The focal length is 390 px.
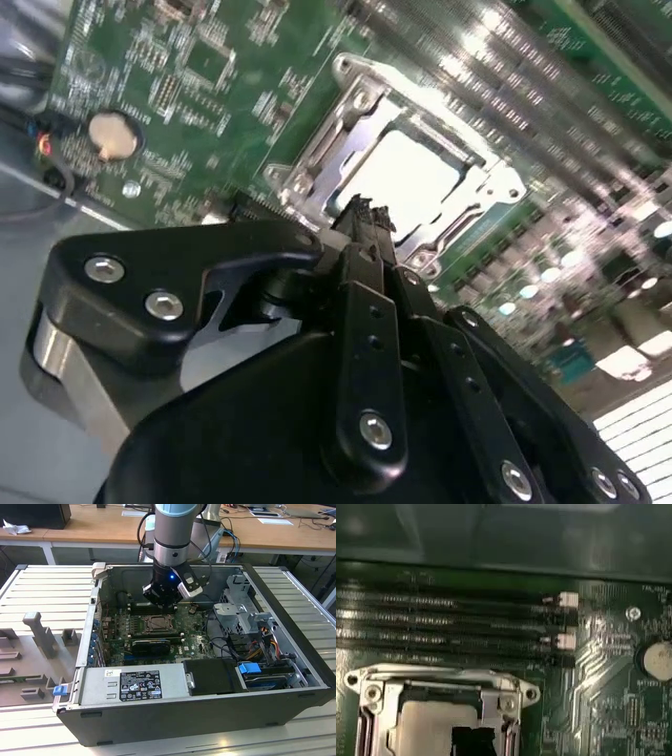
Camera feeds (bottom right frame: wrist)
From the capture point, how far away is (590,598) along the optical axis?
0.21 metres

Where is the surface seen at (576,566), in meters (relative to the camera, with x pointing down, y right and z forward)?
(-0.030, 0.034, 0.187)

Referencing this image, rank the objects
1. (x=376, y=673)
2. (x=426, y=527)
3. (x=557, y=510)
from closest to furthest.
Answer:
(x=557, y=510), (x=426, y=527), (x=376, y=673)

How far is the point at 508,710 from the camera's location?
201 mm

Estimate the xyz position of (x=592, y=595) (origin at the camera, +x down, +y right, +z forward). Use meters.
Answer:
(-0.019, 0.046, 0.213)

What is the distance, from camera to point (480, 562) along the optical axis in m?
0.19

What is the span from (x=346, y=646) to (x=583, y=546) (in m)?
0.13

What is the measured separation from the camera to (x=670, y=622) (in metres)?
0.22

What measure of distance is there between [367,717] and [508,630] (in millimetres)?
85

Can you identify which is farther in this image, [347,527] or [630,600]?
[630,600]

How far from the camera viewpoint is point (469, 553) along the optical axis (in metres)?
0.17

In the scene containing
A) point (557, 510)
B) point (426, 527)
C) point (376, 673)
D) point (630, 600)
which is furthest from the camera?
point (630, 600)

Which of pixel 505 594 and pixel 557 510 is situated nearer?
pixel 557 510

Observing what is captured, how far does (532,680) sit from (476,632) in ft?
0.13

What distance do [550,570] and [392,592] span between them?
0.08 meters

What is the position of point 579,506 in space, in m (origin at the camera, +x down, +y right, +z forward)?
(-0.033, 0.020, 0.104)

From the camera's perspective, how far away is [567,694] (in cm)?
21.1

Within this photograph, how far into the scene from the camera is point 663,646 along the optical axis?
21.3 centimetres

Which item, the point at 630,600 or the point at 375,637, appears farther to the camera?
the point at 630,600

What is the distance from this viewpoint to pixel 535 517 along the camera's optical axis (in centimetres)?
11.6

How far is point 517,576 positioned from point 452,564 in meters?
0.04

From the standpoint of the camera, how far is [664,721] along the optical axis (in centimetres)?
21.9

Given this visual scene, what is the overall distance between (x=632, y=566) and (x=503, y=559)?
2.29 inches
